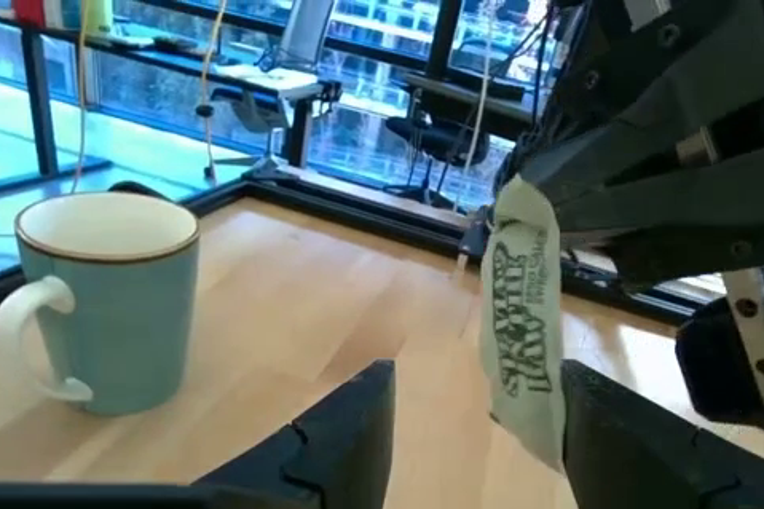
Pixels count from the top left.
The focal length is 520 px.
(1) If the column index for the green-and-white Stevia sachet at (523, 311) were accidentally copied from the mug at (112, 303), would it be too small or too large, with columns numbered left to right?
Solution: too small
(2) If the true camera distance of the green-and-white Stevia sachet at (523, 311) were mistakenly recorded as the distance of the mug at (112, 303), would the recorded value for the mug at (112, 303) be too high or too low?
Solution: too low
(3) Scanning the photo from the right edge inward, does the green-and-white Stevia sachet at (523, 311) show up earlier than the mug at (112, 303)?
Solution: yes
